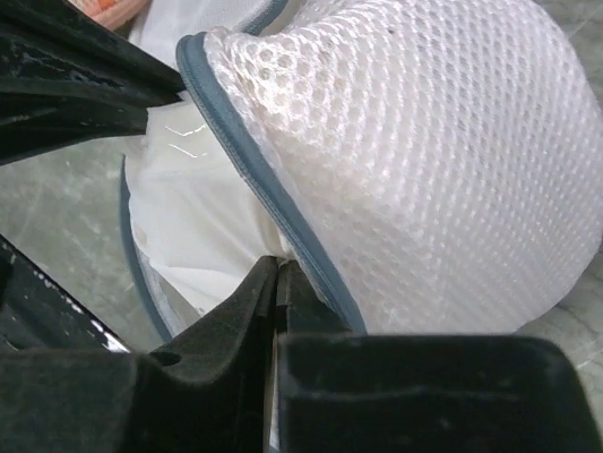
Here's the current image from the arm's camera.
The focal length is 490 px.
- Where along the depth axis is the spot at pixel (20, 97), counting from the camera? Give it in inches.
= 4.6
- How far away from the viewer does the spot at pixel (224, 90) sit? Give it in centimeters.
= 10.3
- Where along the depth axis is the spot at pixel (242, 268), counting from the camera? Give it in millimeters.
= 151
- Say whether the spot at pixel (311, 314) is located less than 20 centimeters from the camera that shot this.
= Yes.
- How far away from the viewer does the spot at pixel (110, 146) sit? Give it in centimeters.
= 32.0
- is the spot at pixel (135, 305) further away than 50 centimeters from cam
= No.
